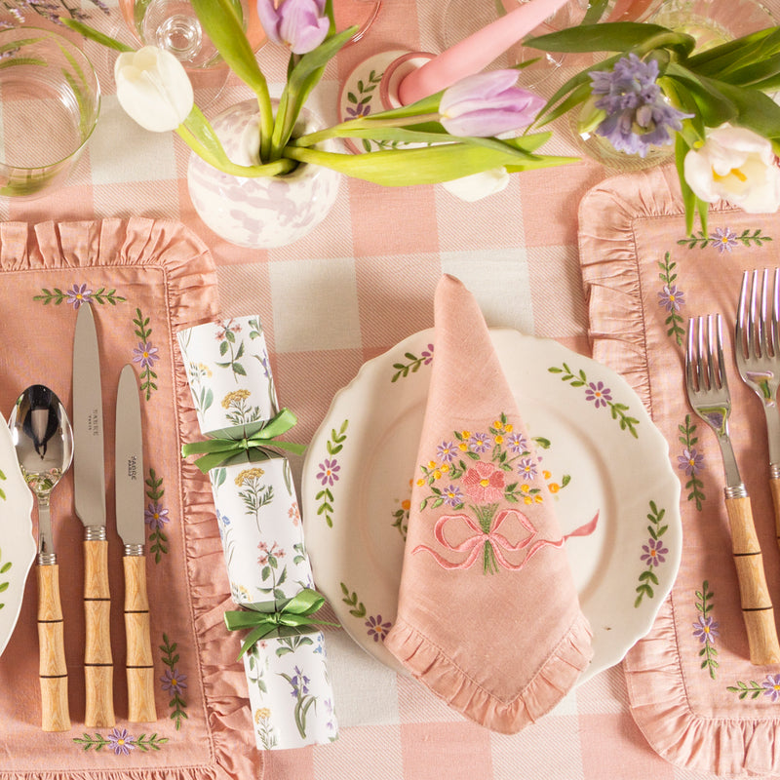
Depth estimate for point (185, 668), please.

Roughly 68.2 cm.

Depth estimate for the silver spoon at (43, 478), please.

Roughly 66.5 cm.

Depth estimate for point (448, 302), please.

Roughly 66.8 cm.

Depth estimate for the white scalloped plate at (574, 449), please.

Roughly 70.0 cm.

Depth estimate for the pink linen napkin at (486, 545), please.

Roughly 65.9 cm.

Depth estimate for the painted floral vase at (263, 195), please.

Roughly 60.2 cm.

